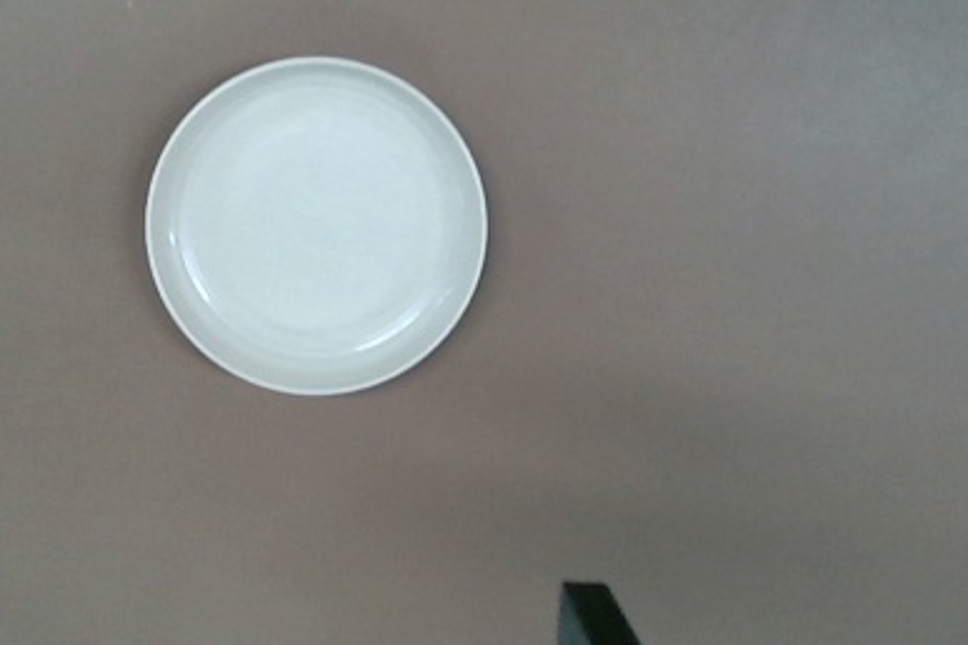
Is the gripper going to be short of the beige plate at 318,223 even after moving 60 cm in the direction it points?
Options: Yes | No
No
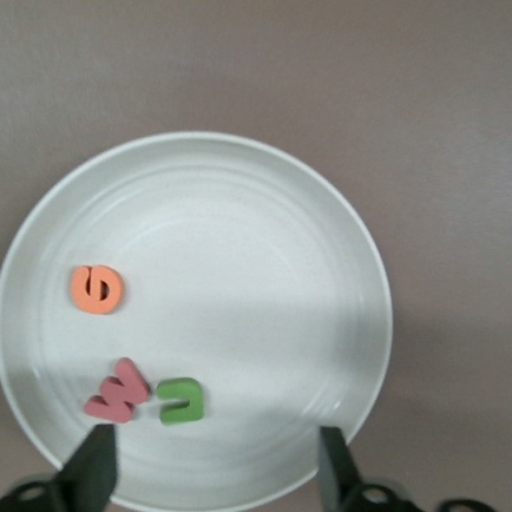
Is the gripper going to be short of the round cream-beige plate at 260,231 even after moving 5 cm in the direction it points?
Options: No | Yes
Yes
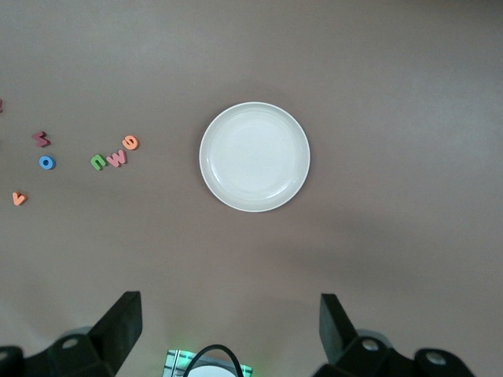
Is the gripper going to be short of the beige plate at 255,157 even after moving 20 cm in the direction it points?
Options: Yes | No
Yes
